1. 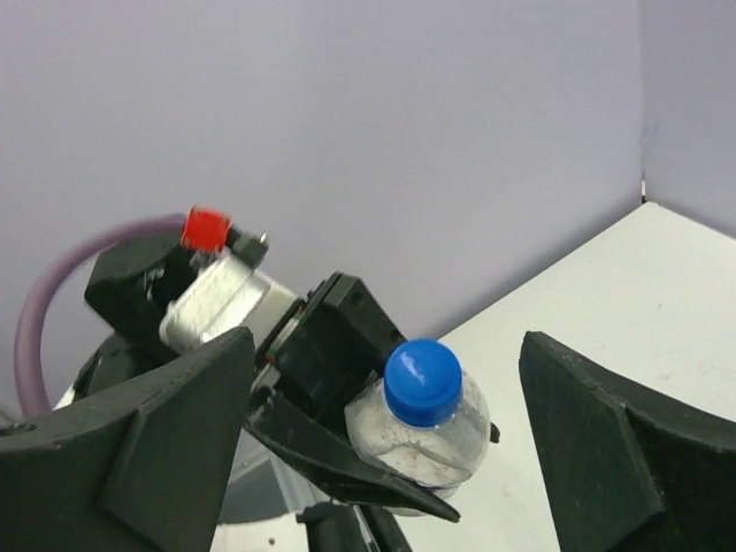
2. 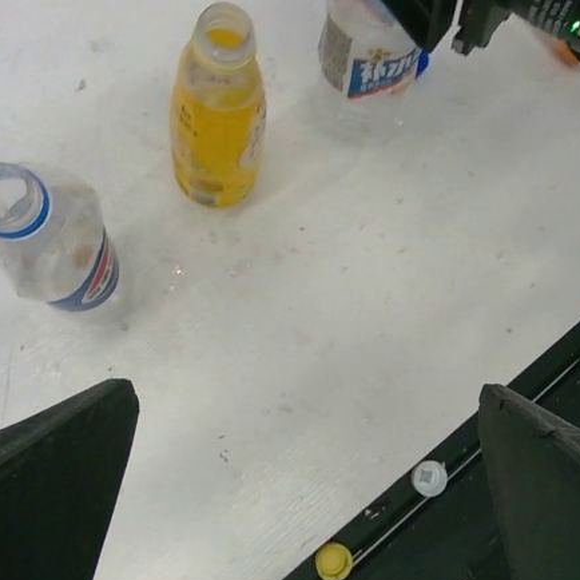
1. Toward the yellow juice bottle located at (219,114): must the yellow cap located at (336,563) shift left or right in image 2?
left
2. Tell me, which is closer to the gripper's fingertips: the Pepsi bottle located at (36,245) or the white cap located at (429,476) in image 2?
Pepsi bottle
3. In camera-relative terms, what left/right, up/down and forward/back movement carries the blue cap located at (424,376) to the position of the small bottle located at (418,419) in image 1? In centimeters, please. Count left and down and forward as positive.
0.2, 1.7, 0.4
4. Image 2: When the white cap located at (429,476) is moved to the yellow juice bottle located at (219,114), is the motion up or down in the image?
up
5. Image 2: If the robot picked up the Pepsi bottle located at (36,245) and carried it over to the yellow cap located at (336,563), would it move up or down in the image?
down
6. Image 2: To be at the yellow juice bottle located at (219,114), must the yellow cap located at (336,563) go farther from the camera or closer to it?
closer
